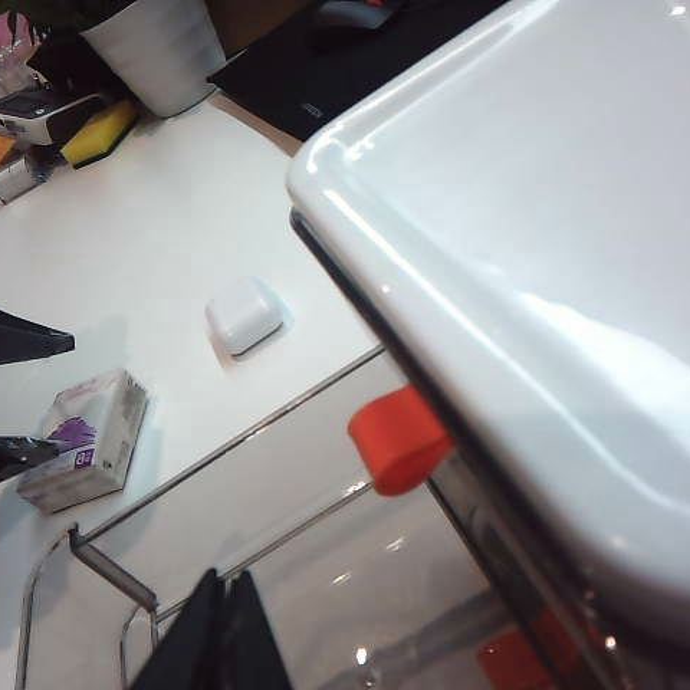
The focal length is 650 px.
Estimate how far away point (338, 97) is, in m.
0.55
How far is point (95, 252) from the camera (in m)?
0.64
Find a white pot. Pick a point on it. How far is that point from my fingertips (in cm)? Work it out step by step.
Where the fingertips would meet: at (230, 597), depth ~ 9.6 cm
White pot: at (160, 43), depth ~ 79.0 cm
Ahead = object depth - fingertip depth = 79.0 - 9.6 = 69.4 cm
Right of the fingertips ~ -14.9 cm
Down from the fingertips ~ -39.7 cm
Total distance = sqrt(ahead**2 + right**2 + down**2) = sqrt(69.4**2 + (-14.9)**2 + (-39.7)**2) = 81.3 cm
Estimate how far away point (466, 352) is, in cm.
8.3
